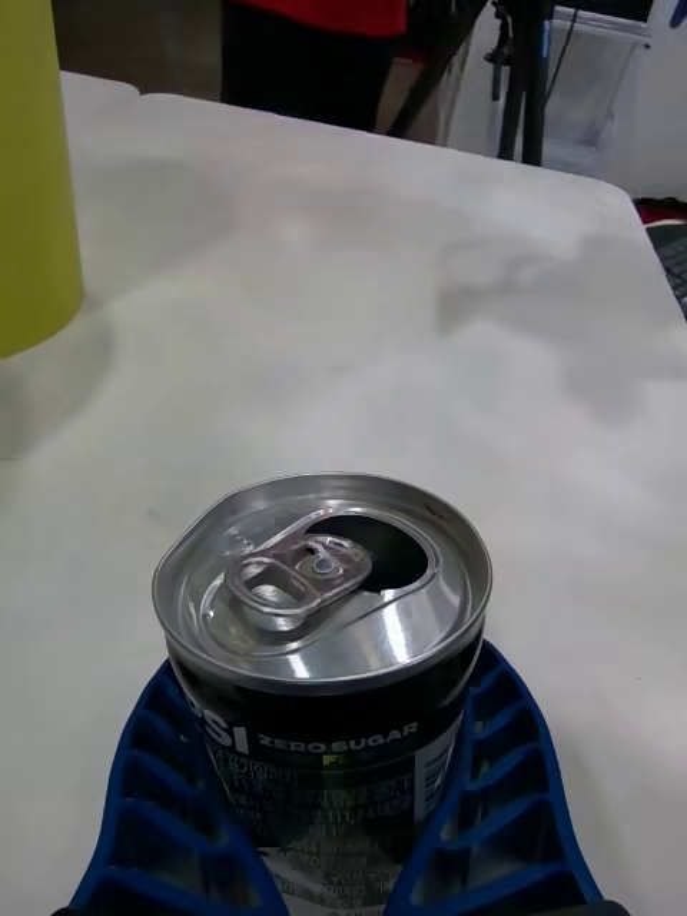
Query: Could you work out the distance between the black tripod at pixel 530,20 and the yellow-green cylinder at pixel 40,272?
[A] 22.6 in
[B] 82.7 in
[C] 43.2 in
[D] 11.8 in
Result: C
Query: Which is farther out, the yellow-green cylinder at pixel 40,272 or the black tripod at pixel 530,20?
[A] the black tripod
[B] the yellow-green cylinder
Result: A
